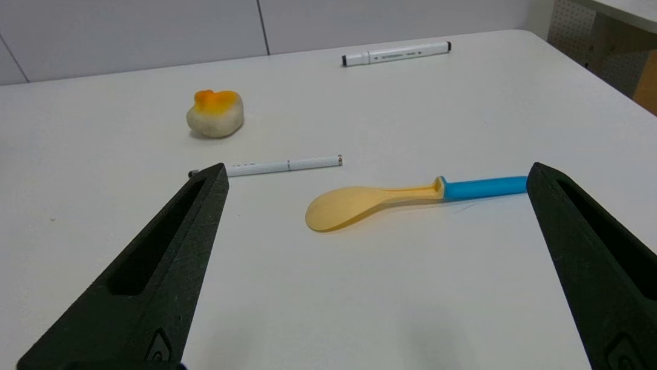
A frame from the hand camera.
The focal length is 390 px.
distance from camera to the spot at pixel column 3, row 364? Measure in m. Somewhere near 0.232 m.
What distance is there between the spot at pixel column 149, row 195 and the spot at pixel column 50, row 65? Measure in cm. 45.7 cm
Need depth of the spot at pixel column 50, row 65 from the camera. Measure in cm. Approximately 64.6 cm.
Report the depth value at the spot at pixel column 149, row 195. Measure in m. 0.354 m.
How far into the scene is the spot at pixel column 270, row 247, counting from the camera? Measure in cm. 28.2 cm.
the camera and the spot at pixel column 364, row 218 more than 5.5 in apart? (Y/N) Y.
